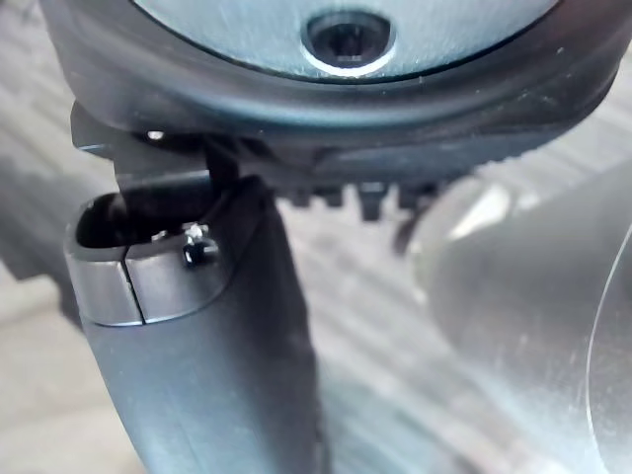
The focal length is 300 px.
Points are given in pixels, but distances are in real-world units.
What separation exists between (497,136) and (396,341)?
564mm

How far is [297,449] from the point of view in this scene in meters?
0.07

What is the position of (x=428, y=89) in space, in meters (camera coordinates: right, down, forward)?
(0.017, -0.025, 0.049)

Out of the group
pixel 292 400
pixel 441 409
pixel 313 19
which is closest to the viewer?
pixel 313 19

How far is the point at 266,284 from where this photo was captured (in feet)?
0.20

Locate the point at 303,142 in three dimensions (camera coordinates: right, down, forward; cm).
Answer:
(-0.3, -1.9, 5.7)

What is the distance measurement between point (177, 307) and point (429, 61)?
0.06 m

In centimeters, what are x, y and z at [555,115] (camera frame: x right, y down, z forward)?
(4.1, -2.2, 5.2)

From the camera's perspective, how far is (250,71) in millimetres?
48

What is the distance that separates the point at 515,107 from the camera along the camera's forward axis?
0.05 metres

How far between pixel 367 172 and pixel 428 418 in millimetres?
619

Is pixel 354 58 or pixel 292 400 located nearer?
pixel 354 58

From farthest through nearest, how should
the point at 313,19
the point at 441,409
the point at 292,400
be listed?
the point at 441,409 → the point at 292,400 → the point at 313,19

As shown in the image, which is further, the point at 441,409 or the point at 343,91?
the point at 441,409

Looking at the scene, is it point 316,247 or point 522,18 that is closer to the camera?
point 522,18

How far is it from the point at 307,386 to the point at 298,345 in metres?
0.01

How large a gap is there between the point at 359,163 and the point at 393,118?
0.01 m

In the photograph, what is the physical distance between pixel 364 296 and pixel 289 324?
53.1 centimetres

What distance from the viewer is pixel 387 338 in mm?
572

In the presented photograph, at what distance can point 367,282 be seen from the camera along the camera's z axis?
58.4 cm

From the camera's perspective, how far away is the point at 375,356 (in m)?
0.57

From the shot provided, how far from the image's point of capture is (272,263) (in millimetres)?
64

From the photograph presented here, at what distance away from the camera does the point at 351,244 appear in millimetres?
594
